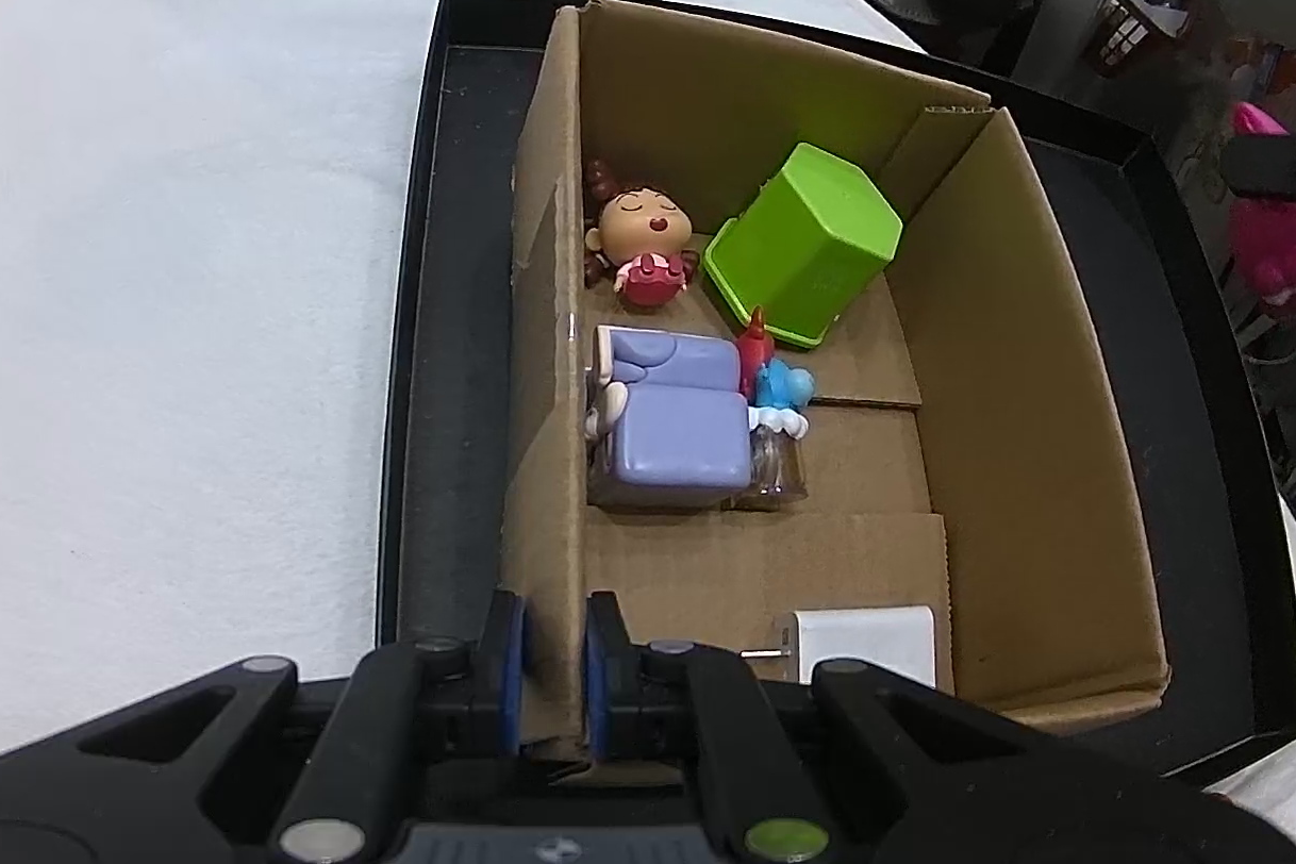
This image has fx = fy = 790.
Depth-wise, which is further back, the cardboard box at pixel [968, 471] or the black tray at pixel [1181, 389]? It's the black tray.
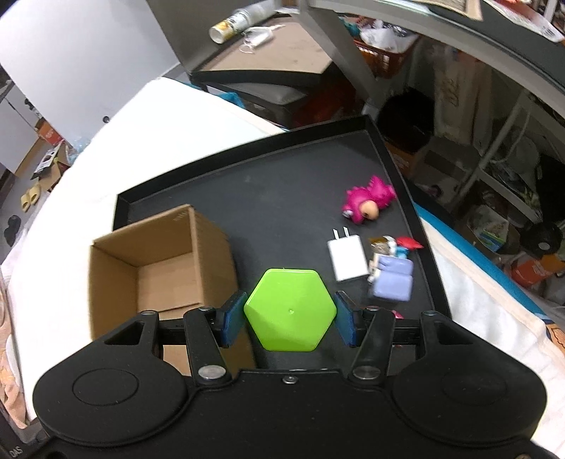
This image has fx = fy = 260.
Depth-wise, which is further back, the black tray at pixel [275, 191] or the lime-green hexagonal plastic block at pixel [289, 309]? It's the black tray.
